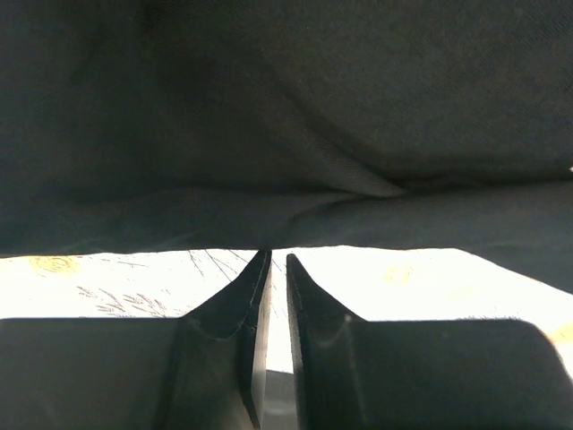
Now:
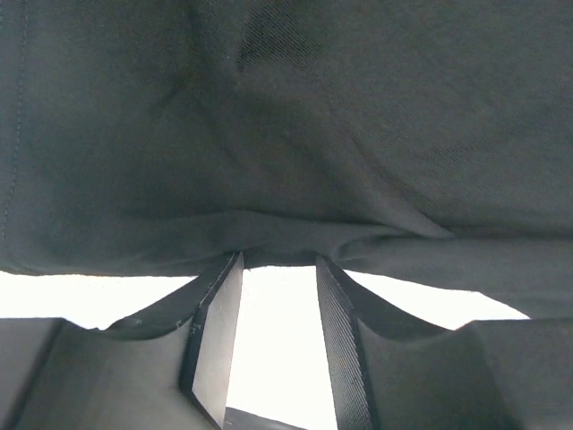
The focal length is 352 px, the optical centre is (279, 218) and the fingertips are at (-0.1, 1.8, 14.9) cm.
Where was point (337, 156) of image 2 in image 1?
[272, 118]
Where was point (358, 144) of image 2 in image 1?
[299, 102]
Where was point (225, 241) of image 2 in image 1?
[169, 220]
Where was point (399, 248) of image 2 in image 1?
[352, 214]
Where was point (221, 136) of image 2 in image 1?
[148, 104]
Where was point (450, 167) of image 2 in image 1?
[401, 117]
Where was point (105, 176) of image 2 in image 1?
[39, 153]
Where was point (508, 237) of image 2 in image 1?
[465, 185]
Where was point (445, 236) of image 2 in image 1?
[398, 195]
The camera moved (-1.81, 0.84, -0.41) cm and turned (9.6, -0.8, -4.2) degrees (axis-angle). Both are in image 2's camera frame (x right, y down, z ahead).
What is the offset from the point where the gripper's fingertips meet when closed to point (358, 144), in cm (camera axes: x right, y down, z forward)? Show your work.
In image 1: (299, 102)
Lens distortion: small
Corrected for the turn = (299, 102) rotated by (-9.6, 0.8, 4.2) degrees = (309, 166)
Disparity in x = 309 - 358 = -49 px
Pixels from centre = 309 - 279 = 30 px
Depth = (focal length × move right - pixels from centre × move ahead) / disparity = (352 × (-1.81) - 30 × (-0.41)) / (-49) = (-637.12 - (-12.3)) / (-49) = -624.82 / (-49) = 12.8 cm
Right of the camera = (x - centre x) × depth / focal length = (358 - 279) × 12.8 / 352 = 2.9 cm
Down from the camera = (y - centre y) × depth / focal length = (144 - 218) × 12.8 / 352 = -2.7 cm
Offset = (right, down, depth) - fingertips = (2.9, -2.7, 12.8) - (-0.1, 1.8, 14.9) = (3.0, -4.5, -2.1) cm
Would closing now pinch that exact spot? no
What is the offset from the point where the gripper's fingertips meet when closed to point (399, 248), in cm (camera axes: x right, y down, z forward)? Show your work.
In image 1: (352, 214)
Lens distortion: small
Corrected for the turn = (352, 214) rotated by (-9.6, 0.8, 4.2) degrees = (356, 279)
Disparity in x = 356 - 399 = -43 px
Pixels from centre = 356 - 279 = 77 px
Depth = (focal length × move right - pixels from centre × move ahead) / disparity = (352 × (-1.81) - 77 × (-0.41)) / (-43) = (-637.12 - (-31.57)) / (-43) = -605.55 / (-43) = 14.1 cm
Right of the camera = (x - centre x) × depth / focal length = (399 - 279) × 14.1 / 352 = 4.8 cm
Down from the camera = (y - centre y) × depth / focal length = (248 - 218) × 14.1 / 352 = 1.2 cm
Offset = (right, down, depth) - fingertips = (4.8, 1.2, 14.1) - (-0.1, 1.8, 14.9) = (4.9, -0.6, -0.8) cm
Would closing now pinch that exact spot? maybe
